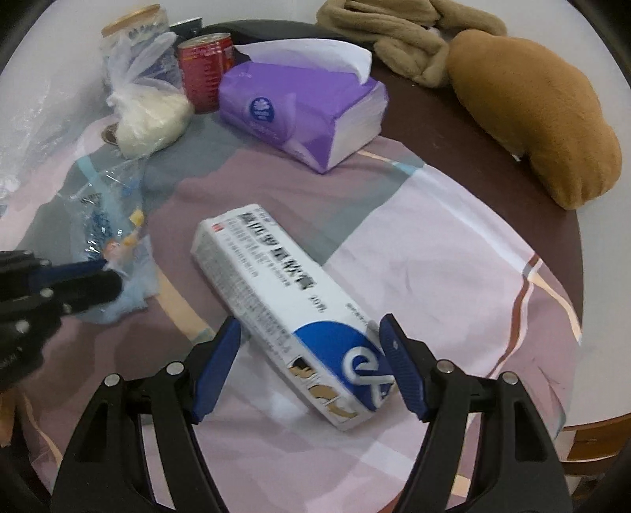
camera-to-point x=447, y=239 distance	6.6 in
closest to lens, the white-and-blue carton at pixel x=284, y=312 or point x=404, y=328	the white-and-blue carton at pixel x=284, y=312
foreground pick, point x=384, y=458 vs point x=327, y=221	point x=384, y=458
point x=279, y=238 range from camera	5.3 in
depth to point x=249, y=221	5.3 in
depth at point x=226, y=263	4.7 in
